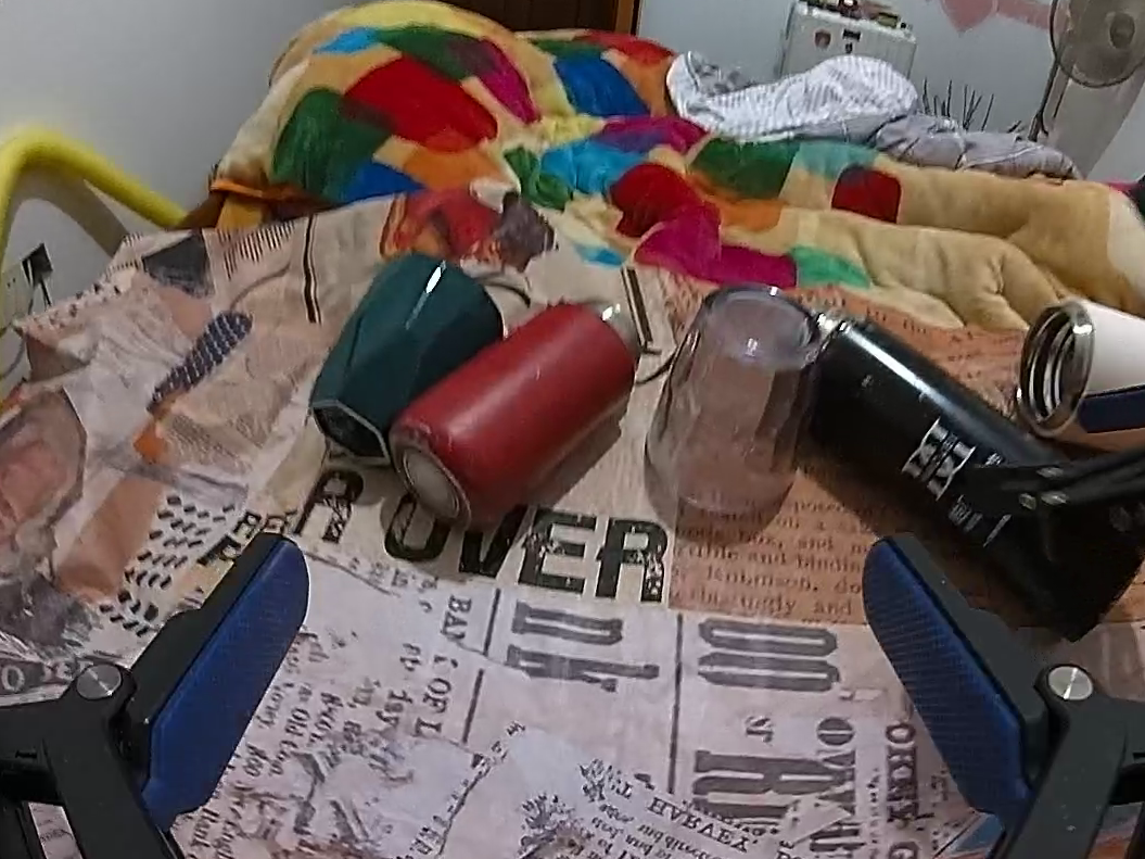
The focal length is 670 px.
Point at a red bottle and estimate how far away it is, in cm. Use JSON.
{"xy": [496, 428], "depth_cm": 26.4}
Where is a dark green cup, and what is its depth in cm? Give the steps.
Position in the image: (423, 315)
Edge pixels: (324, 431), (467, 274)
Apparent span = √((467 − 324)² + (431 − 274)²) = 212 px
Physical span ≈ 10.0 cm
Depth = focal length × physical span ÷ apparent span = 670 × 10.0 ÷ 212 = 31.6 cm
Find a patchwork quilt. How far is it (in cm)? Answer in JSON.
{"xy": [442, 104], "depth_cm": 70.1}
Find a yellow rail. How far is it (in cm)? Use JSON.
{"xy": [32, 149], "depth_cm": 85.5}
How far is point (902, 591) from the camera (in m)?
0.096
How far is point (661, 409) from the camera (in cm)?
30.4
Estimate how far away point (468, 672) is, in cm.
23.2
